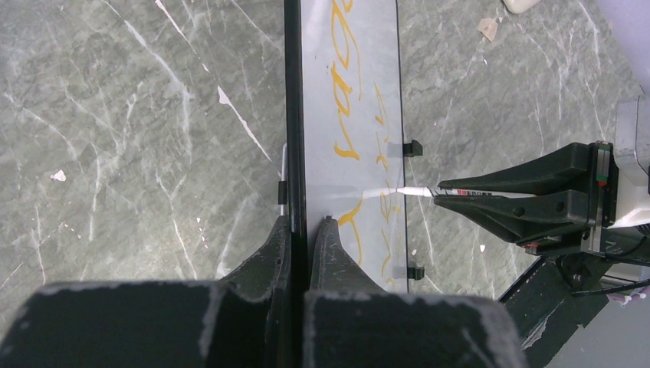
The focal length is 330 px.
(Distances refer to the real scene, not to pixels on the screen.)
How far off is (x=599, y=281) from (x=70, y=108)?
2.398ft

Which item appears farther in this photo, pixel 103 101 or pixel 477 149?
pixel 477 149

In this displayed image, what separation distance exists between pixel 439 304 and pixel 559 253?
0.962 ft

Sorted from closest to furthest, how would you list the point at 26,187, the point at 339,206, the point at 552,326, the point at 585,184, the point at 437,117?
the point at 339,206, the point at 585,184, the point at 26,187, the point at 437,117, the point at 552,326

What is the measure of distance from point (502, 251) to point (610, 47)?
0.40 meters

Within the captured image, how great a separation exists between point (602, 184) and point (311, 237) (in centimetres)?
21.6

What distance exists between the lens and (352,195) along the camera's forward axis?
18.6 cm

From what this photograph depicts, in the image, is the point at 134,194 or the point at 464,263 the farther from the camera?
the point at 464,263

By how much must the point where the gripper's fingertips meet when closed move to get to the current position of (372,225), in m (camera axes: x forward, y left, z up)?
(0.077, -0.039, -0.009)

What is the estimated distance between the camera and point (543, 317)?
0.47 meters

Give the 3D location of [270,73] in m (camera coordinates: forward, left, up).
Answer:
(0.383, 0.062, 0.131)

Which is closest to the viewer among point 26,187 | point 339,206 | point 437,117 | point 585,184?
point 339,206

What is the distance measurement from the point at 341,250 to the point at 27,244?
0.36 metres

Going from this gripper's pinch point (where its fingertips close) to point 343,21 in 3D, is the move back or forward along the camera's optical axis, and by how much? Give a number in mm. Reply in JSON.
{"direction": "forward", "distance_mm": 38}

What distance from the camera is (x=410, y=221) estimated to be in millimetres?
424

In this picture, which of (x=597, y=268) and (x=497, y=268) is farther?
(x=597, y=268)

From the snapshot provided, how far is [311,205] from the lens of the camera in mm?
130

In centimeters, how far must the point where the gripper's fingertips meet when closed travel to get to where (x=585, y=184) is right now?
20.0

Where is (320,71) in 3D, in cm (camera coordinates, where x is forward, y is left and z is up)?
(14.9, 0.1, 5.2)

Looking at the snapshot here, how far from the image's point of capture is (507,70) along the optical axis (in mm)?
482

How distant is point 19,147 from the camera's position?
31.2cm

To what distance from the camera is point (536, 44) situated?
500 millimetres

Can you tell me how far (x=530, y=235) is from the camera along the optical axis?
0.27 metres

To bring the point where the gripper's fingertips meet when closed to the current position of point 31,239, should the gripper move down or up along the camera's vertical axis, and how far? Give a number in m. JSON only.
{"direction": "down", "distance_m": 0.033}

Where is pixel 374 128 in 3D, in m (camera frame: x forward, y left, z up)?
(0.249, -0.038, 0.043)

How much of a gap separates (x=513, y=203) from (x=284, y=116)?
251 millimetres

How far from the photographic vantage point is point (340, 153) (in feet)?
0.56
